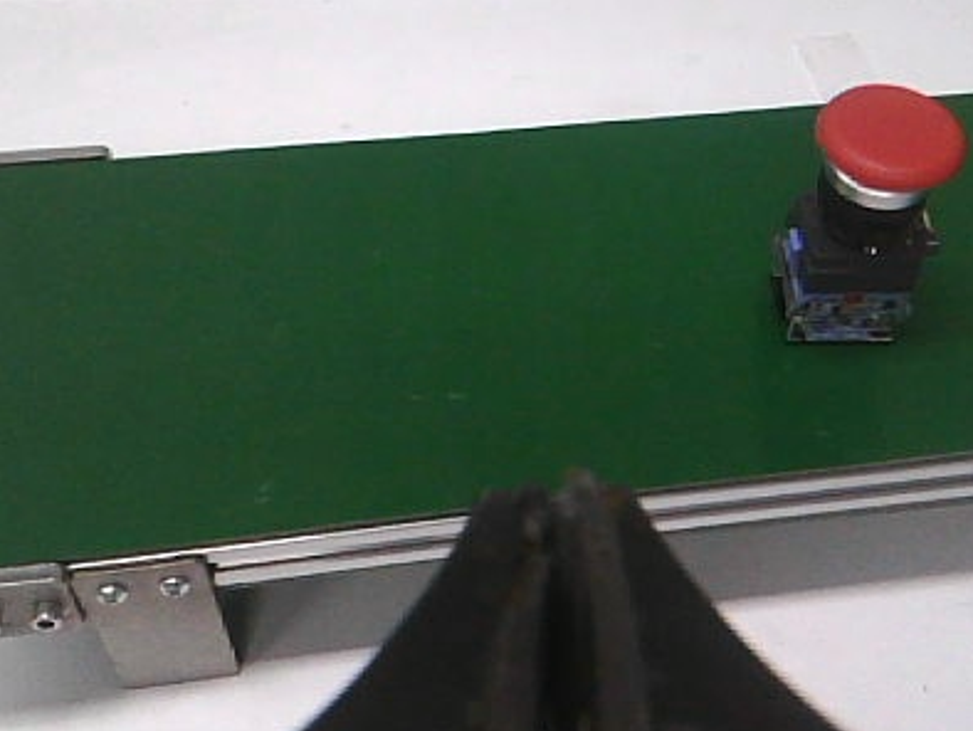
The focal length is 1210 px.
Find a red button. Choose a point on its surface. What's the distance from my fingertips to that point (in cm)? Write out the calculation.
Where the fingertips would meet: pixel (548, 641), depth: about 11.6 cm
Red button: pixel (892, 137), depth: about 32.6 cm
Ahead = object depth - fingertip depth = 32.6 - 11.6 = 21.0 cm
Right of the fingertips: about 9.1 cm
Down from the fingertips: about -7.5 cm
Distance = sqrt(ahead^2 + right^2 + down^2) = sqrt(21.0^2 + 9.1^2 + (-7.5)^2) = 24.1 cm
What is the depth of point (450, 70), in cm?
54.9
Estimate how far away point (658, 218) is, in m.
0.398
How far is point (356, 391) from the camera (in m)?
0.348
